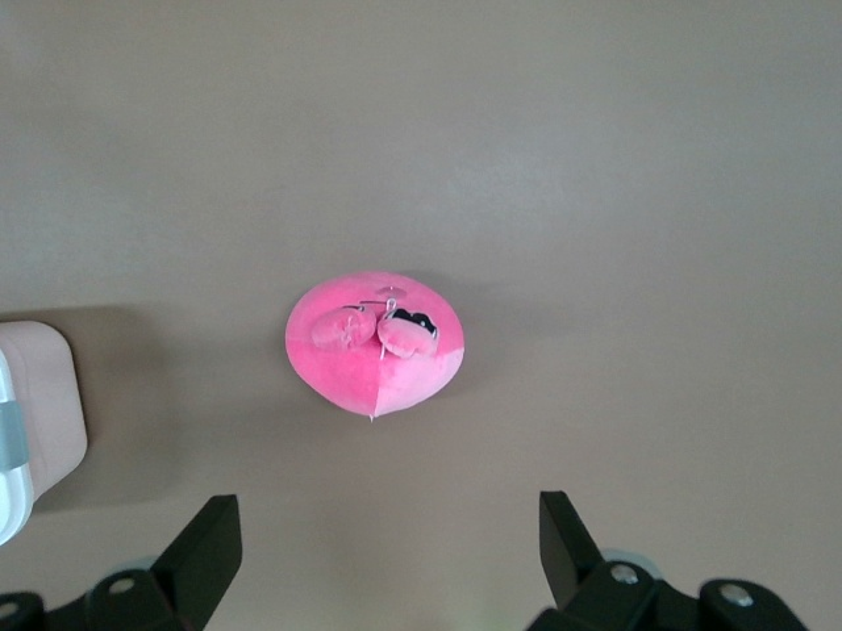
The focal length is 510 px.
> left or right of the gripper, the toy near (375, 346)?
left
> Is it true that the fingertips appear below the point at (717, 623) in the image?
no
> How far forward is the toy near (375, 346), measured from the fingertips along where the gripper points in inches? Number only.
12.2
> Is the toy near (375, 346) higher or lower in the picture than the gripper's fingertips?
higher
